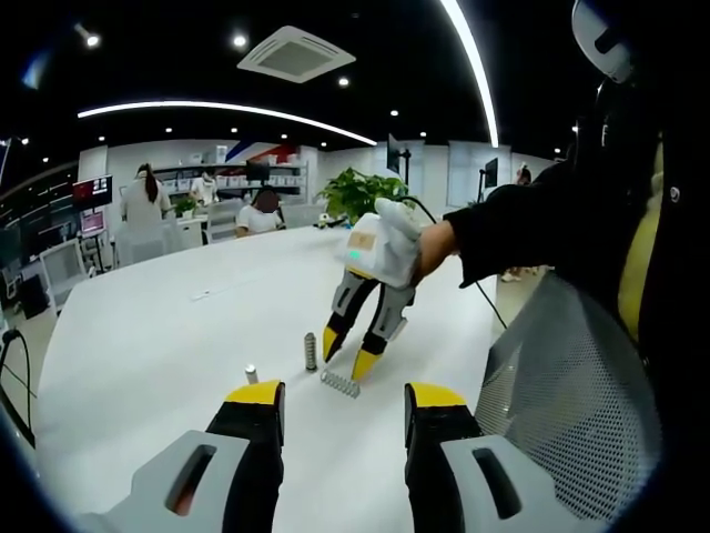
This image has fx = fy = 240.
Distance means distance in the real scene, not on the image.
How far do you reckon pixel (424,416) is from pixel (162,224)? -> 64.3 in
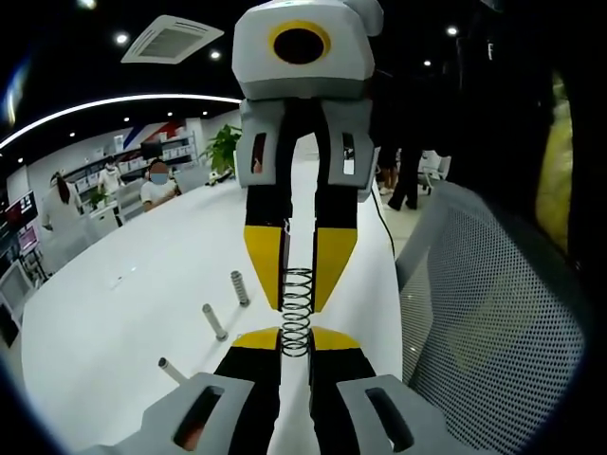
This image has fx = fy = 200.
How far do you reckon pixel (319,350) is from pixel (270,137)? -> 4.5 in
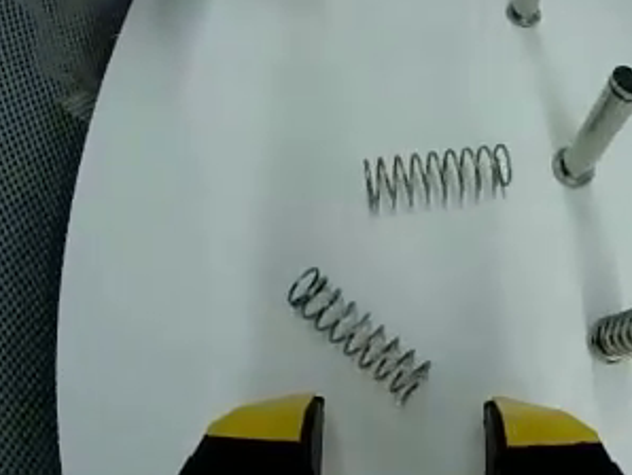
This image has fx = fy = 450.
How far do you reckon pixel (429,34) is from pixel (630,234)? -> 4.8 in
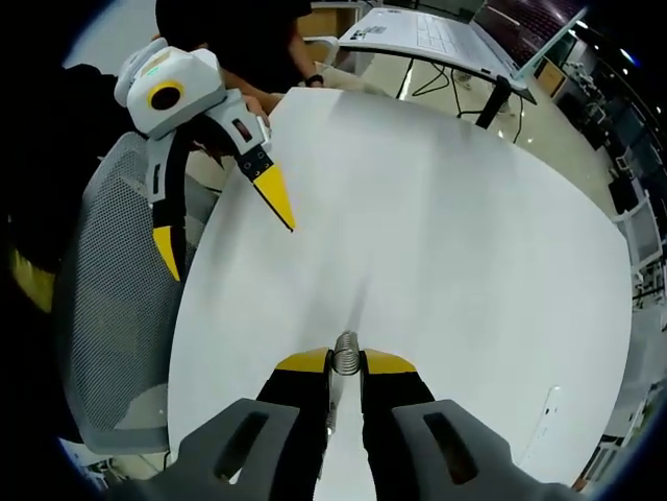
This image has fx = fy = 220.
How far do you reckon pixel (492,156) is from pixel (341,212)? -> 11.5 in
